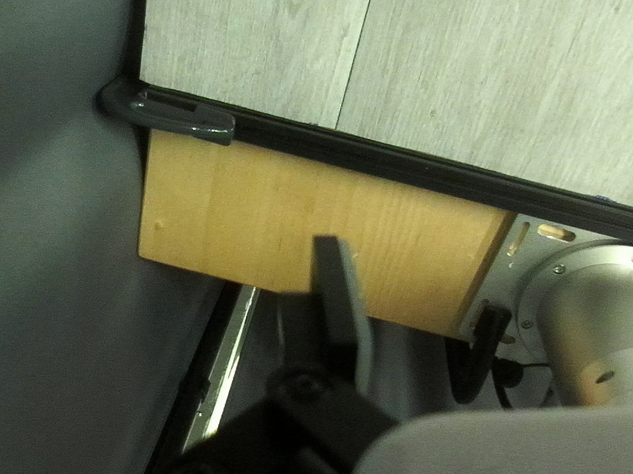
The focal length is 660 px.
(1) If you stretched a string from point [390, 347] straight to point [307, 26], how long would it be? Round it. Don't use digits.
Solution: Fifty-three centimetres
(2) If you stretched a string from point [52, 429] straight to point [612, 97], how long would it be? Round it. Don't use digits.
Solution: Forty-five centimetres
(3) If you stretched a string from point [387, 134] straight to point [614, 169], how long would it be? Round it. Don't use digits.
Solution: Seventeen centimetres
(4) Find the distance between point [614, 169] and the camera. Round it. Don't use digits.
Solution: Fifty-one centimetres
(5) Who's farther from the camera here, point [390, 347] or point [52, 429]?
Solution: Point [390, 347]
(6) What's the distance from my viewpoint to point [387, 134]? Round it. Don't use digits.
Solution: Fifty-one centimetres
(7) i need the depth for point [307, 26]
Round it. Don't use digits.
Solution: Forty-eight centimetres
